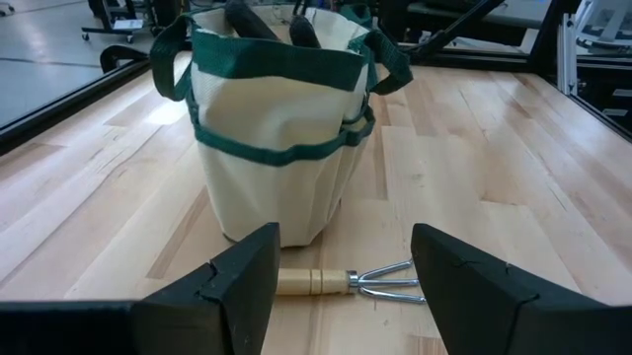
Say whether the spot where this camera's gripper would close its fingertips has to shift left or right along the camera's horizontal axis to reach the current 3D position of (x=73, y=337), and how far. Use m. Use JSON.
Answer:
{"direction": "left", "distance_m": 0.038}

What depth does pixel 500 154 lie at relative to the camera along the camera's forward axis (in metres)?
0.375

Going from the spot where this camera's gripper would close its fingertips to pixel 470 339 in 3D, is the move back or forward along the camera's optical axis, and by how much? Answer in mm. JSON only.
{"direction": "back", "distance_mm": 36}

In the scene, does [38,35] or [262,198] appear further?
[38,35]

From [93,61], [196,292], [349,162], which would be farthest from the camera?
[93,61]

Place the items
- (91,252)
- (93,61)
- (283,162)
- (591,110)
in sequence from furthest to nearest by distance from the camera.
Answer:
(93,61) > (591,110) > (91,252) > (283,162)

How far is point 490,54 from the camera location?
0.659m

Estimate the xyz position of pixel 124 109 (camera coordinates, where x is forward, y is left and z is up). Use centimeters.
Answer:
(43.2, 26.4, 9.6)

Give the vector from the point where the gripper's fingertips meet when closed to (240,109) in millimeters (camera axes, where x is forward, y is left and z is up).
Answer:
(59, 51, 56)

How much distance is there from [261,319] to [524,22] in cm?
93.8

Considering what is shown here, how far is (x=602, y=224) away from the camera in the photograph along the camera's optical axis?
28.3cm

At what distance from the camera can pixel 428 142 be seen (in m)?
0.394

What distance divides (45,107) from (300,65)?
1.335ft

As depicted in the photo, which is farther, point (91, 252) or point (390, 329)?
point (91, 252)

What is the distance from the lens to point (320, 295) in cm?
21.7

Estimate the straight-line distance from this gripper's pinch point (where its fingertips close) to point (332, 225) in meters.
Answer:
0.166

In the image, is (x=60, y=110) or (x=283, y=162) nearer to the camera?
(x=283, y=162)

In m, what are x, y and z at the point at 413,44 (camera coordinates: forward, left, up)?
(0.672, -0.199, 0.287)

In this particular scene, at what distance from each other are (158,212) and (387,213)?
20.1cm

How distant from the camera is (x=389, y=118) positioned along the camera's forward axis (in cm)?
44.2

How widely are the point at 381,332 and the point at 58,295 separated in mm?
212

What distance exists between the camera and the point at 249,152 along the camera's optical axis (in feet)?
0.608

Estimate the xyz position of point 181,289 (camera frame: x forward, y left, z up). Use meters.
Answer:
(0.063, 0.027, -0.022)

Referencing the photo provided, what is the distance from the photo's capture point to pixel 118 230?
0.258 meters

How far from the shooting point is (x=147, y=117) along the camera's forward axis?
0.414 metres

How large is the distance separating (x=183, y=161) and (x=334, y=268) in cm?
20.5

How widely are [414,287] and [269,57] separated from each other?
0.178 metres
